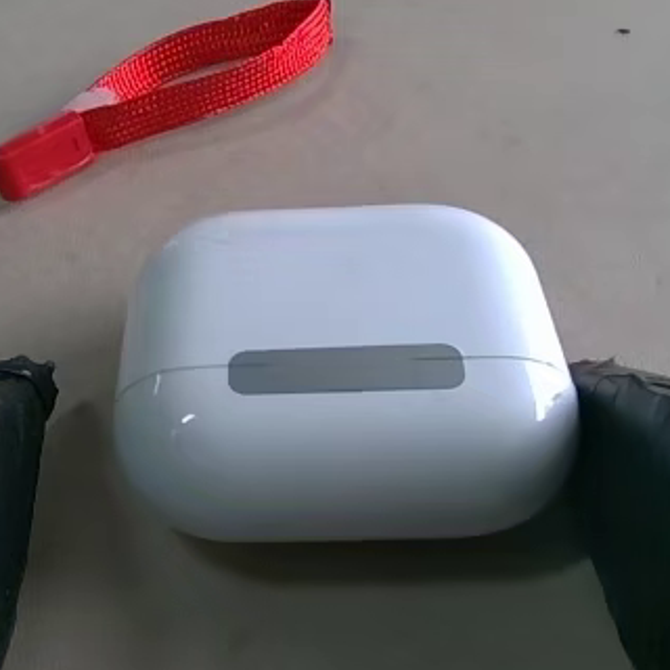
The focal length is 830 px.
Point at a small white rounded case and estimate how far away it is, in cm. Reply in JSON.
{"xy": [344, 365], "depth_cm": 8.6}
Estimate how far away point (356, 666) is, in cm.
8.6
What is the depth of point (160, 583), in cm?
9.4
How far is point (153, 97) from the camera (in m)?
0.14
